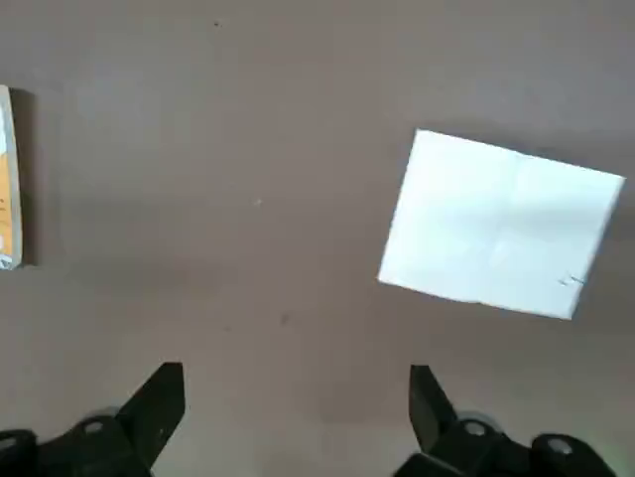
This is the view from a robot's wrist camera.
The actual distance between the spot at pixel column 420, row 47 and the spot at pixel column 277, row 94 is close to 187 mm.
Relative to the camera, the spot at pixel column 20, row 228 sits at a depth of 513 mm.
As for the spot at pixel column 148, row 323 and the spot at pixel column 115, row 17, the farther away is the spot at pixel column 148, row 323.
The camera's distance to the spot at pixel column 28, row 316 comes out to 561 mm.
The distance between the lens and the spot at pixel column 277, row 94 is 488 mm.
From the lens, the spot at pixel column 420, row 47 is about 473 mm away.
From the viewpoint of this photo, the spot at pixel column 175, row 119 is 496 mm away.
